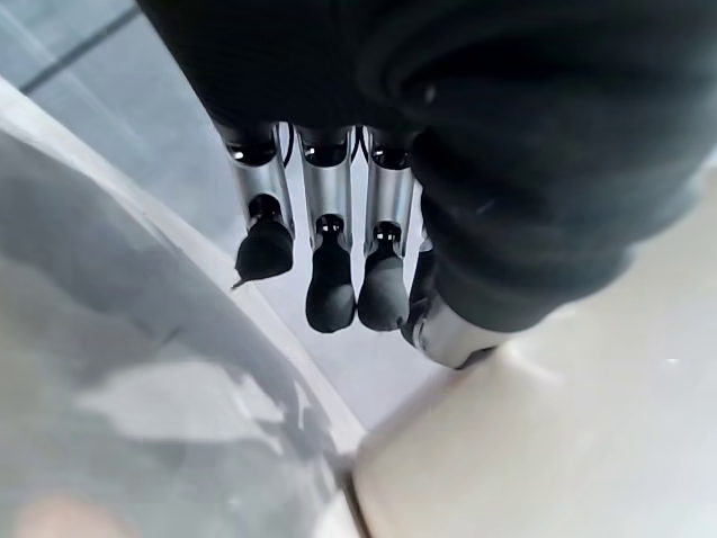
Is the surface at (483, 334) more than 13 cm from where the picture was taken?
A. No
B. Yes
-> A
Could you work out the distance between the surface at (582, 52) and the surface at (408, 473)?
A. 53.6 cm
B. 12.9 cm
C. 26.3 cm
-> B
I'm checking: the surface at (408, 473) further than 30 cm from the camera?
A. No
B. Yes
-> A
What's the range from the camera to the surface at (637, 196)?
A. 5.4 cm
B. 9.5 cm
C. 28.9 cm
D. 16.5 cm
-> A
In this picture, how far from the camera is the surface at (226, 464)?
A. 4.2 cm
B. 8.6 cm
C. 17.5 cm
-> B
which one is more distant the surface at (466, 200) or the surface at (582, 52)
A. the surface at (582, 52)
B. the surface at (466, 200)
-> B
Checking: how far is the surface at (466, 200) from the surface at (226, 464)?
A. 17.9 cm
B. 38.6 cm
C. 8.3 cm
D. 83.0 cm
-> C
